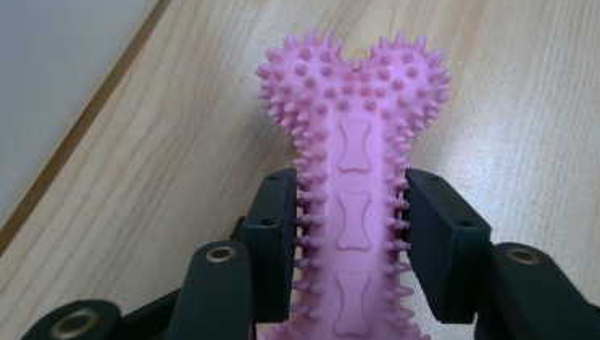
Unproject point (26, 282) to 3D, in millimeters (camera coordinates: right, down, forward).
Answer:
(-98, 40, 128)

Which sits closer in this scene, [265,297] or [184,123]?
[265,297]

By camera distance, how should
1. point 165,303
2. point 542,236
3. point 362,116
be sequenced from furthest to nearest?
1. point 542,236
2. point 362,116
3. point 165,303

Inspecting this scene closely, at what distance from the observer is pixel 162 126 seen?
0.470 ft

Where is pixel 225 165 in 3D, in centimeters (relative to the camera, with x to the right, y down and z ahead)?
(-2.9, -0.2, 13.7)

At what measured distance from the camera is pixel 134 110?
146mm

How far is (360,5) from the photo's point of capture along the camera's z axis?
15.5cm

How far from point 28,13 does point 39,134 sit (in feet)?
0.126

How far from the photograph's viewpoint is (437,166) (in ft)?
0.436

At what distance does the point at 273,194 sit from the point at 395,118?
0.122ft

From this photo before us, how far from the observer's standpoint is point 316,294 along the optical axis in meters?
0.077

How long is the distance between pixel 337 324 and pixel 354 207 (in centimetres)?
2.6

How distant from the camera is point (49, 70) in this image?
118 millimetres

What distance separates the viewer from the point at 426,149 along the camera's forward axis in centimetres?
13.5

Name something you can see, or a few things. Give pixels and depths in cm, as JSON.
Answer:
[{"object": "pink spiked bone toy", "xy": [352, 170], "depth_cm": 8.5}]

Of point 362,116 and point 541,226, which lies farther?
point 541,226

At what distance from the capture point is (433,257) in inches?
2.98

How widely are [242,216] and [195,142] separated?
0.119ft
